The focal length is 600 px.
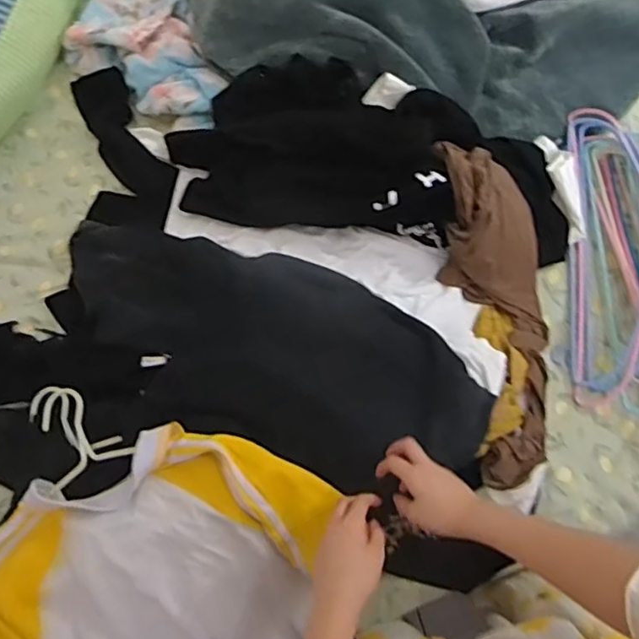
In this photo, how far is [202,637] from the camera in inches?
30.52

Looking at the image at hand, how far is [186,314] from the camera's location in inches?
31.83

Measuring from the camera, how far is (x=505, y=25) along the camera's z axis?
3.313ft

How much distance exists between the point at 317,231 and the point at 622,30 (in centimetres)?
67.5

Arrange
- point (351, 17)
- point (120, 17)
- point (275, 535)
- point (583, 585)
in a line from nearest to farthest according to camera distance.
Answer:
point (583, 585)
point (275, 535)
point (351, 17)
point (120, 17)

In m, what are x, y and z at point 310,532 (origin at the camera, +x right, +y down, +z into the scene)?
(-0.011, 0.262, 0.743)

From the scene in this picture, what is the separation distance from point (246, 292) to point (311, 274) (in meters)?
0.10

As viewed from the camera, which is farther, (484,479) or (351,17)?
(351,17)

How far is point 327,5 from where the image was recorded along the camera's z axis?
2.820 feet

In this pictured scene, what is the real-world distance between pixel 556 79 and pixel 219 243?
2.159ft

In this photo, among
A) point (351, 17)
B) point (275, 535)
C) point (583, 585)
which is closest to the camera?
point (583, 585)

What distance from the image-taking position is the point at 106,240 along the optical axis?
0.92 metres

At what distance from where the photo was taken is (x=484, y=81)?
996 millimetres

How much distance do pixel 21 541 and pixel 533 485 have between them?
2.272 ft

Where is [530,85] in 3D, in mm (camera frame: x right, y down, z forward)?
(368, -408, 1024)

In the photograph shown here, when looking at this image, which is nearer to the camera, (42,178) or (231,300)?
(231,300)

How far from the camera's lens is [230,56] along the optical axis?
2.980ft

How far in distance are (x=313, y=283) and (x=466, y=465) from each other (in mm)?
307

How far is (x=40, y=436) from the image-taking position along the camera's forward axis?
0.85m

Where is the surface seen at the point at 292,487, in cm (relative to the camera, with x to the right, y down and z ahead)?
(-3.3, 20.9, 75.0)

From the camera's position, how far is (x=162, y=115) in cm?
98.7

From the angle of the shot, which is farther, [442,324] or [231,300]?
[442,324]

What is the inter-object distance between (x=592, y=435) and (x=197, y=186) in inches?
27.85
